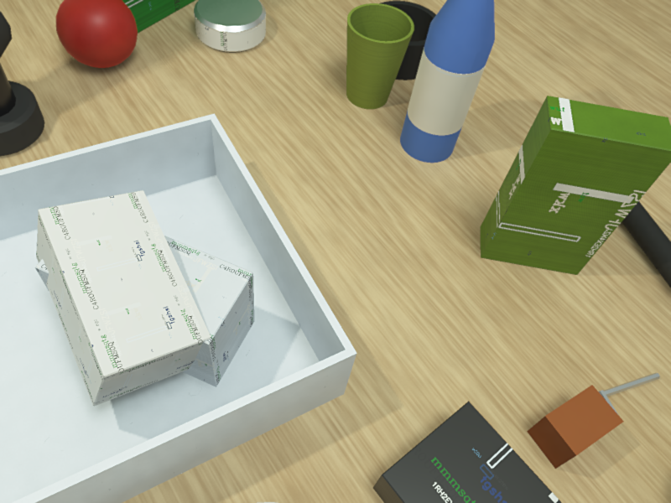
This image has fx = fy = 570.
Input: How far is the can at (230,23) from where the picture was taken (cm)?
Output: about 65.6 cm
Input: Compute the depth of the hex key at (627,386) in camera coordinates. Report lengths in cm.
Output: about 47.1 cm
Input: Does the gap between the lens and the box at (118,293) exceed 60 cm? True or false?
Output: false
Input: I'd like to know the distance between the box at (118,293) and the point at (71,414). Report lengths in cm.
Output: about 11.7 cm
